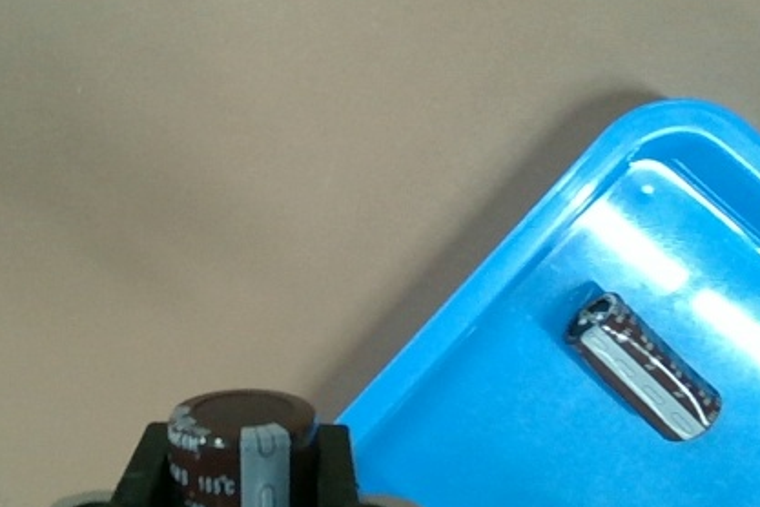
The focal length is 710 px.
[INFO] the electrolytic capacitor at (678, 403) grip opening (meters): 0.028
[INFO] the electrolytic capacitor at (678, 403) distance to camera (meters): 0.283
